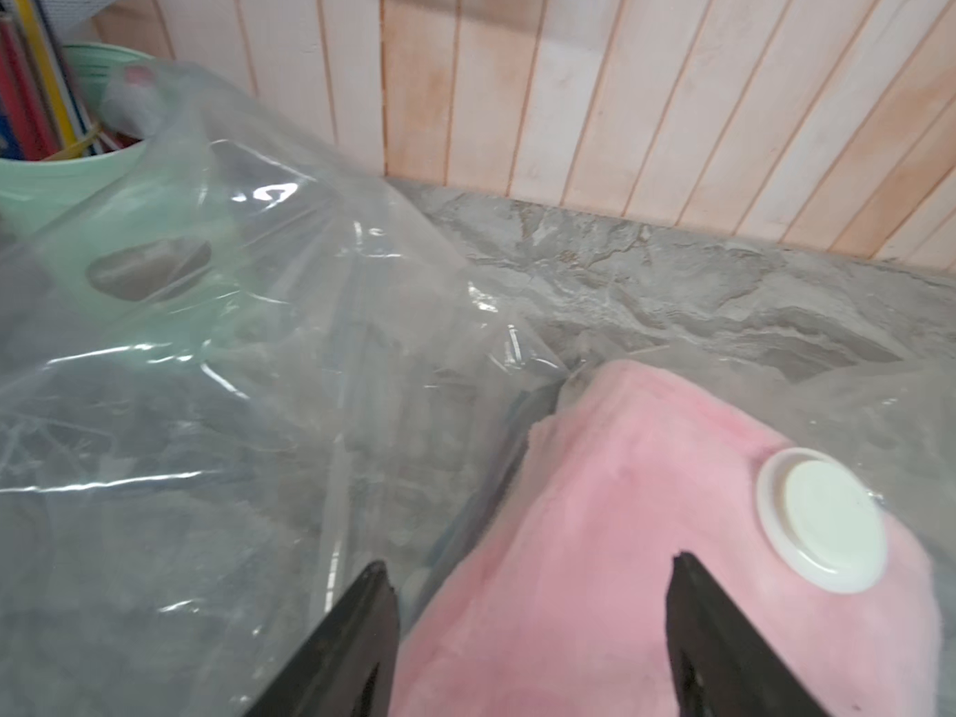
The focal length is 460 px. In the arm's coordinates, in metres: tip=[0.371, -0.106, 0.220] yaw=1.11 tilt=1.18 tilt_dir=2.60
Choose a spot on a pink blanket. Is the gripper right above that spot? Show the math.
Pink blanket: at (540, 632)
Going straight down, the gripper lands at: (456, 674)
Error right in the image: about 0.020 m
Error up in the image: about 0.003 m
Image right, in the arm's axes = (cos(yaw), sin(yaw)) = (cos(1.11), sin(1.11)) = (0.445, 0.896)
Image up, in the arm's axes = (-sin(yaw), cos(yaw)) = (-0.896, 0.445)
Move = error right * image right + error up * image up = 0.020 * (0.445, 0.896) + 0.003 * (-0.896, 0.445) = (0.006, 0.019) m
New position = tip + move = (0.371, -0.106) + (0.006, 0.019) = (0.377, -0.087) m
Distance to move = sqrt(0.006^2 + 0.019^2) = 0.01992 m
Lined up (within 0.02 m)? 0.01992 < 0.02, so yes
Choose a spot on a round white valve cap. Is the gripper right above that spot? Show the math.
Round white valve cap: at (820, 517)
Going straight down, the gripper lands at: (456, 674)
Error right in the image: about 0.136 m
Error up in the image: about 0.041 m
Image right, in the arm's axes = (cos(yaw), sin(yaw)) = (cos(1.11), sin(1.11)) = (0.445, 0.896)
Image up, in the arm's axes = (-sin(yaw), cos(yaw)) = (-0.896, 0.445)
Move = error right * image right + error up * image up = 0.136 * (0.445, 0.896) + 0.041 * (-0.896, 0.445) = (0.024, 0.140) m
New position = tip + move = (0.371, -0.106) + (0.024, 0.140) = (0.395, 0.034) m
Distance to move = sqrt(0.024^2 + 0.140^2) = 0.142 m
Lined up (within 0.02 m)? 0.142 >= 0.02, so no
